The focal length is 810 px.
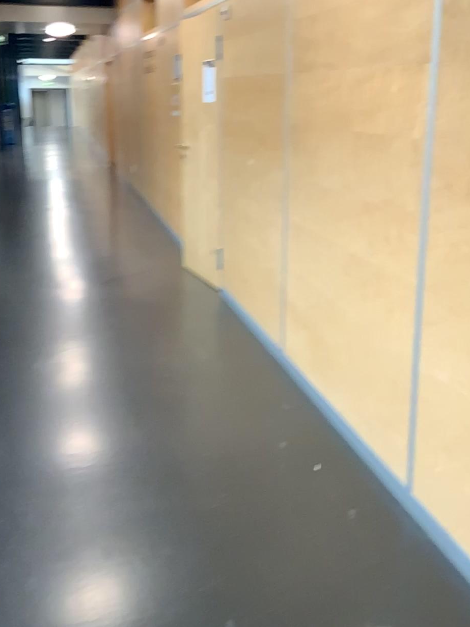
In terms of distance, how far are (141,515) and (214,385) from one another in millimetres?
1280

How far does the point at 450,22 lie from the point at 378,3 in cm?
70

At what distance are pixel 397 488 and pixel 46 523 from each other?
4.16ft

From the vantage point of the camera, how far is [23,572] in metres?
2.56

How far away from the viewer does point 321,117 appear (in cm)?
352

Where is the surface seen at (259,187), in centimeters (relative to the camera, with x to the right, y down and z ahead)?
(14, -68, 436)

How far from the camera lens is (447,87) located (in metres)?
2.40

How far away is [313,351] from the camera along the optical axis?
362 centimetres

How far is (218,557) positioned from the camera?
266 centimetres

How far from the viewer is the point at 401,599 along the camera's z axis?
2.45 m

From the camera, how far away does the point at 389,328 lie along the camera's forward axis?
2924 millimetres

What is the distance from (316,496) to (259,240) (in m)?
1.75

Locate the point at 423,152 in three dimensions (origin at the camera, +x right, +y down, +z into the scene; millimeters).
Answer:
(595, -506, 2533)

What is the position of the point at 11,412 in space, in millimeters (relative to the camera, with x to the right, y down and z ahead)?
(-1039, 459, 3782)

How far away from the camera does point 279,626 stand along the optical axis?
7.61 feet

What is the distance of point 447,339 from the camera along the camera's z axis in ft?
8.37
